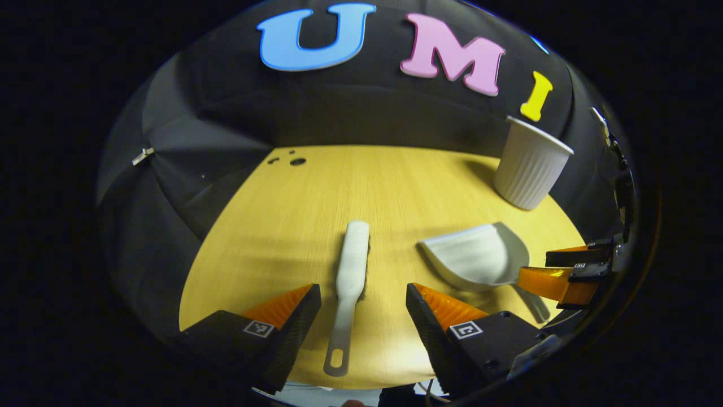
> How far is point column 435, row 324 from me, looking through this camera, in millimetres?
77 mm or so.
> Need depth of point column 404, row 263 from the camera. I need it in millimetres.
281 mm.
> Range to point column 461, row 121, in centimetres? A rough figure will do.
Somewhere near 50 cm.
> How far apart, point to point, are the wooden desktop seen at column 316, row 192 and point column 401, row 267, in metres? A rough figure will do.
Somewhere around 0.28 m.
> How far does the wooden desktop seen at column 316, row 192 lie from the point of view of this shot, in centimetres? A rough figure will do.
The depth is 44 cm.
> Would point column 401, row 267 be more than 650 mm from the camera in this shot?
no
